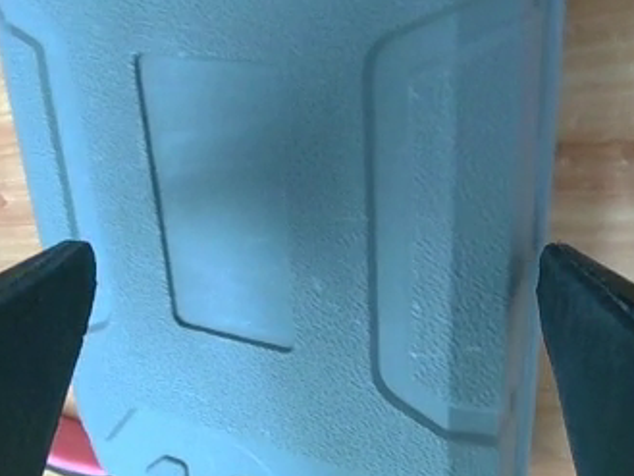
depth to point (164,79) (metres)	0.141
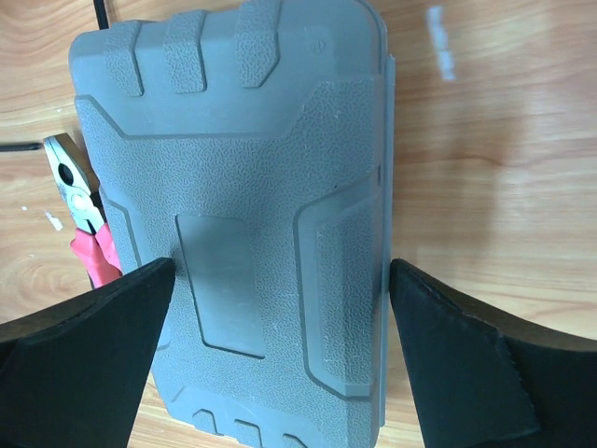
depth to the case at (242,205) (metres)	0.124
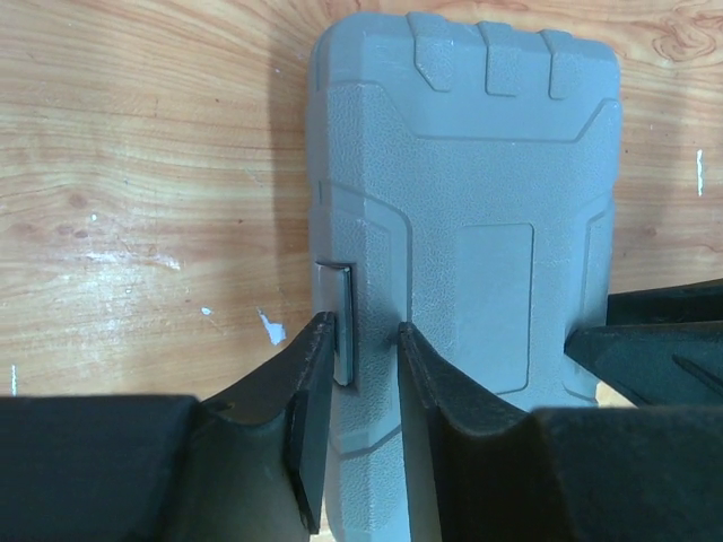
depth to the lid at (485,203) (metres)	0.151
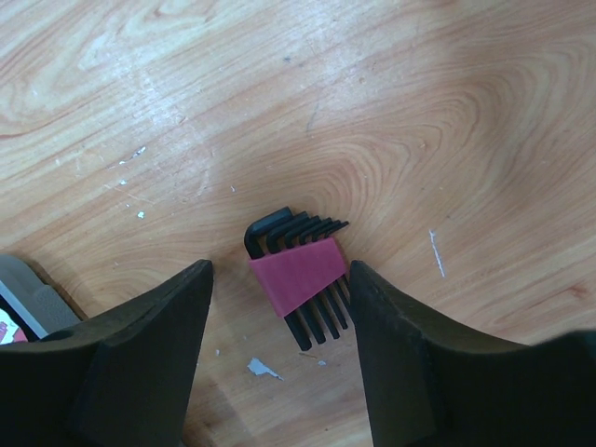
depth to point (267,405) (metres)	0.171
